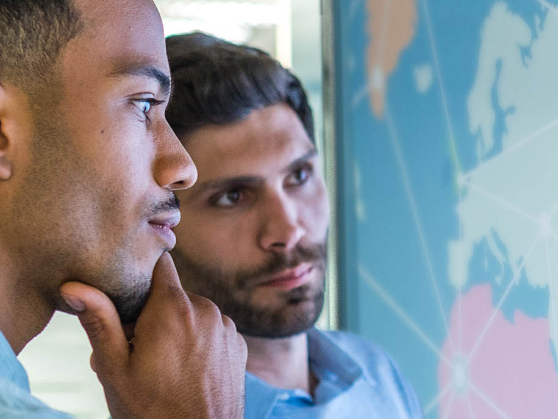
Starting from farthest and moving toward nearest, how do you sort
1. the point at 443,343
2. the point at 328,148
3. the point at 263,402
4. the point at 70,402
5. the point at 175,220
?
the point at 70,402 → the point at 328,148 → the point at 443,343 → the point at 263,402 → the point at 175,220

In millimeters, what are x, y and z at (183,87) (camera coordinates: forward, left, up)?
(1531, 94, 124)

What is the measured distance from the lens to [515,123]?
1.52 m

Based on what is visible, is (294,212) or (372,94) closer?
(294,212)

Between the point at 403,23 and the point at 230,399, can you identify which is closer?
the point at 230,399

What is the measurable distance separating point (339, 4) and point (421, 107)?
0.31m

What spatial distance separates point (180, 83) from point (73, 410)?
121cm

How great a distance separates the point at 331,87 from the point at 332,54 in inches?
1.8

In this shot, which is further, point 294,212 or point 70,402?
point 70,402

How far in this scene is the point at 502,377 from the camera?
62.2 inches

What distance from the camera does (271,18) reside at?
2.19 meters

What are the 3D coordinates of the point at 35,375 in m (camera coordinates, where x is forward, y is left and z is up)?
(2.56, 0.40, -0.28)

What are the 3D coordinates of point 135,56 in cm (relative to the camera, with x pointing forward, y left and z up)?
(94, 9, 10)

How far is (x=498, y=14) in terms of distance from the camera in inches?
61.1

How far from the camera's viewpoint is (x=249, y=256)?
1524mm

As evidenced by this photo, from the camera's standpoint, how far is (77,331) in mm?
2563

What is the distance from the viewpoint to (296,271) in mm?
1521

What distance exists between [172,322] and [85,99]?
18 centimetres

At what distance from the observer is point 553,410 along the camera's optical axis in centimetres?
148

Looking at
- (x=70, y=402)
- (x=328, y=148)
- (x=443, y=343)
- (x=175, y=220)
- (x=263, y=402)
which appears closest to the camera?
(x=175, y=220)

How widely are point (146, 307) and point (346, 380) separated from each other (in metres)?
0.58

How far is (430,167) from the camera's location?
5.71 feet

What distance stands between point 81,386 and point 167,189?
1650 millimetres
